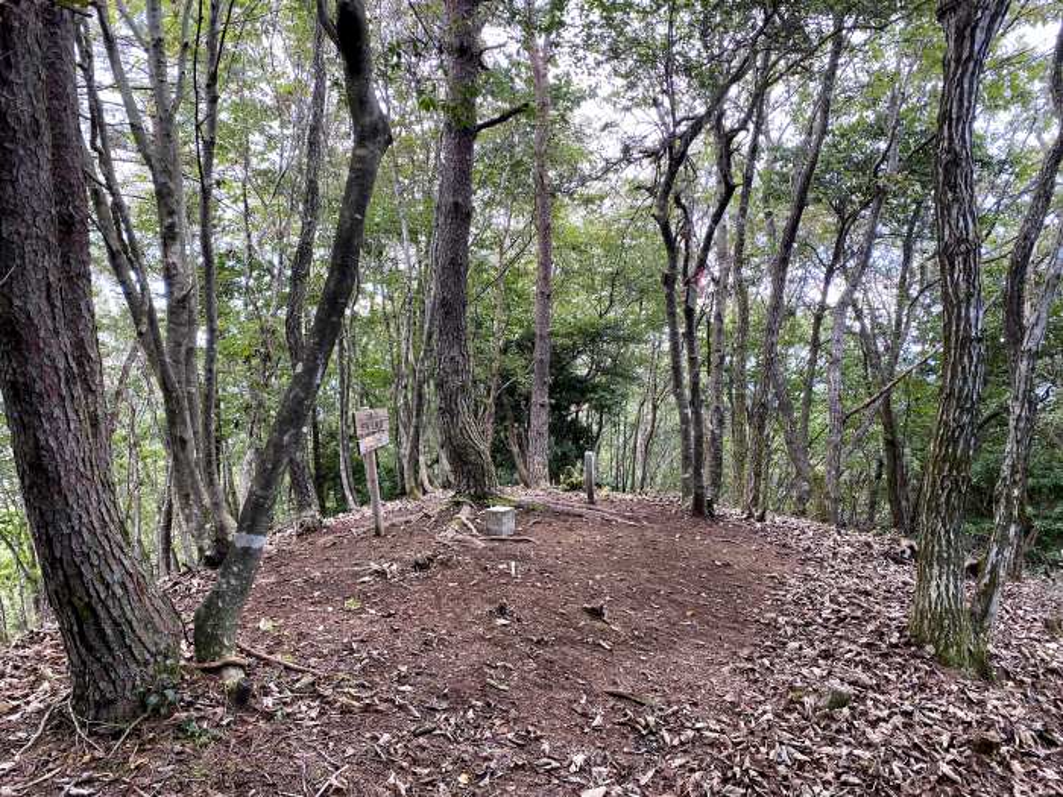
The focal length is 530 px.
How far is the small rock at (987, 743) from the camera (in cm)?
304.1
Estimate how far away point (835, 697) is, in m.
3.334
